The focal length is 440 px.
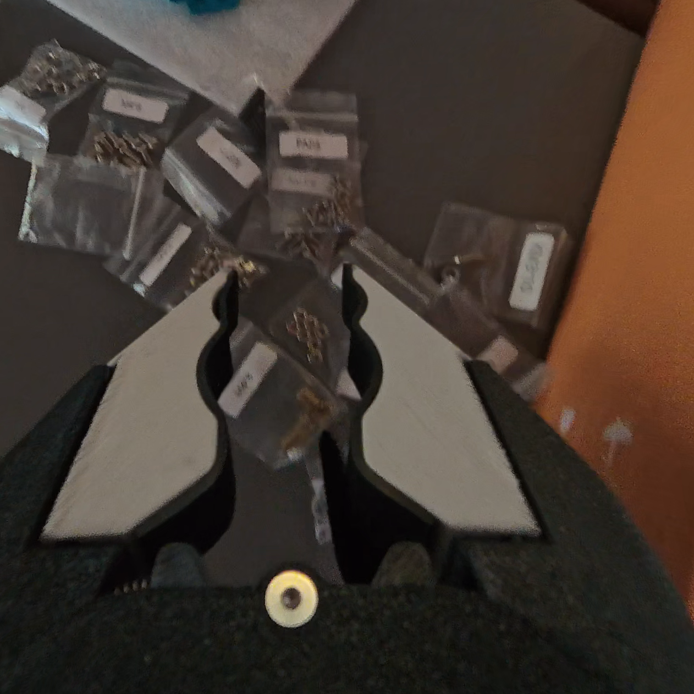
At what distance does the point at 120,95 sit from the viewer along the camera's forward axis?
7.24 inches

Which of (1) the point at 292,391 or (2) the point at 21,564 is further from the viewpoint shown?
(1) the point at 292,391

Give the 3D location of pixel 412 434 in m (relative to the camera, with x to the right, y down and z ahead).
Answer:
(0.011, 0.015, 0.080)

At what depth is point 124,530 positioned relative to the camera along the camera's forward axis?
6.1 cm

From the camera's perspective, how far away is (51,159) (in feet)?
0.581

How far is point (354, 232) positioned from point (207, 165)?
70mm

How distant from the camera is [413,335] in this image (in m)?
0.104

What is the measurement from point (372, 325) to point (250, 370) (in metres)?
0.083

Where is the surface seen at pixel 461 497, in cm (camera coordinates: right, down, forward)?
(1.7, 2.2, 7.1)

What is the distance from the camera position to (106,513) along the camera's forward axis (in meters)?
0.063

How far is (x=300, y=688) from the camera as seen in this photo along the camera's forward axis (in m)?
0.047

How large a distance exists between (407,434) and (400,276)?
0.114 metres

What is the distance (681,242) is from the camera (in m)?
0.131

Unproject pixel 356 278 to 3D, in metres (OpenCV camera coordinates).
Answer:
(0.002, -0.020, 0.126)

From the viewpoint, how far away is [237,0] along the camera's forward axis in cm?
18.7

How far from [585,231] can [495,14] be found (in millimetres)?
108

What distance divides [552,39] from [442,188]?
87 millimetres

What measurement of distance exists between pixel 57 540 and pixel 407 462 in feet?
0.174

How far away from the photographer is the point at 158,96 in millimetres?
187
